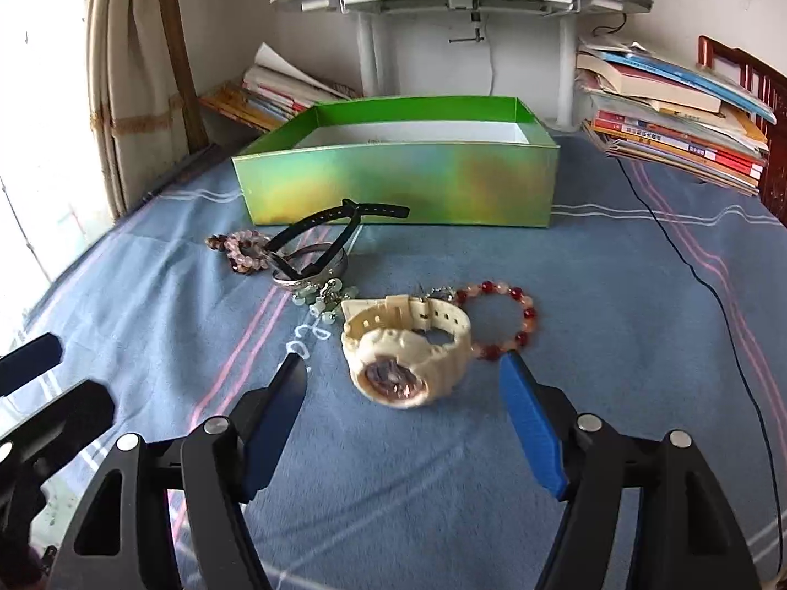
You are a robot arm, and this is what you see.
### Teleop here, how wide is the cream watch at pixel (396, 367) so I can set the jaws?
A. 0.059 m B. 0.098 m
A

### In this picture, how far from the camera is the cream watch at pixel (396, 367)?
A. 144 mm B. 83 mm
A

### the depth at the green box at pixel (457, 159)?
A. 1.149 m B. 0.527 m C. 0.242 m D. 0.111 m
C

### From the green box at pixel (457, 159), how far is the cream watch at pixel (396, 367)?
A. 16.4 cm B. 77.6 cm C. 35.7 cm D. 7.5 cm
A

